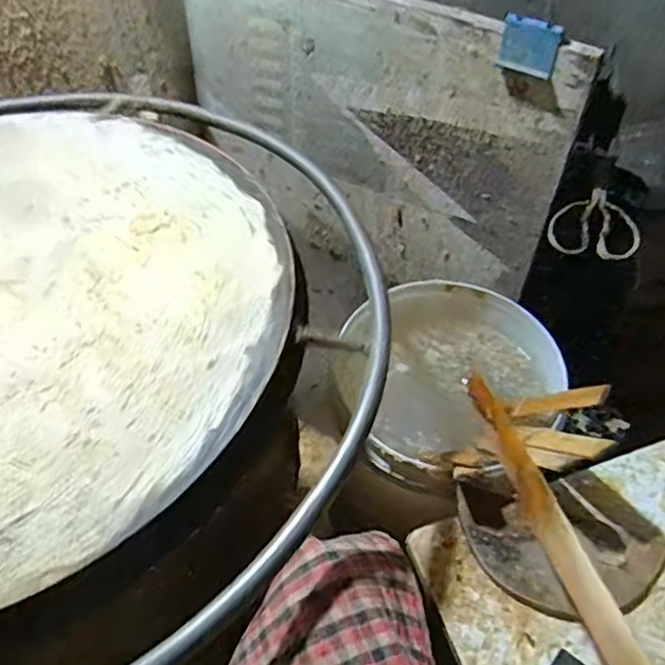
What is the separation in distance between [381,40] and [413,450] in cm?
52.2

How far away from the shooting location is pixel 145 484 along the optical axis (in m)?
0.52

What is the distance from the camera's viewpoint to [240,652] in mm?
535

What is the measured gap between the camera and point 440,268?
3.466ft

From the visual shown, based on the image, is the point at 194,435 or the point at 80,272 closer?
the point at 194,435

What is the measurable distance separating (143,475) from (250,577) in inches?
4.68

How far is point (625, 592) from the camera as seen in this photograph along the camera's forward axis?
0.65m

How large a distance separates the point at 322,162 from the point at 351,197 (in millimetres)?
70

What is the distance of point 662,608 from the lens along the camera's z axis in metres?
0.63

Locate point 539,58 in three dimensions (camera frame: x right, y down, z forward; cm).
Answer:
(24.0, -31.7, 77.5)

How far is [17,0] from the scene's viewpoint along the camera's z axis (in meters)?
0.94

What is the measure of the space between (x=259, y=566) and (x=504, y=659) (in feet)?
0.90

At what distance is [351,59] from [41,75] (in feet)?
1.60

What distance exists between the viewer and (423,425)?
87.6cm

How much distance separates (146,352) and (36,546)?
0.616 ft

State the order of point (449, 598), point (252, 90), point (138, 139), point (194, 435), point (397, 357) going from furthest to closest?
point (252, 90), point (397, 357), point (138, 139), point (449, 598), point (194, 435)

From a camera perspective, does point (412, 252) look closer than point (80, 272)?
No

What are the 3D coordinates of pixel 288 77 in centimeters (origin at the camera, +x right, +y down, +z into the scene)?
(-6.6, -37.4, 98.1)

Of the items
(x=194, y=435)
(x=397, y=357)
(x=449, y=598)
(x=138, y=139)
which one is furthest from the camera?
(x=397, y=357)

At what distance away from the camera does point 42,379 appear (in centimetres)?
58.1

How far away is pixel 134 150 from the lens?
800 mm

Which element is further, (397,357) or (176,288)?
(397,357)

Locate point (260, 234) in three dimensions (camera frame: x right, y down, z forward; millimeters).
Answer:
(-76, -103, 697)
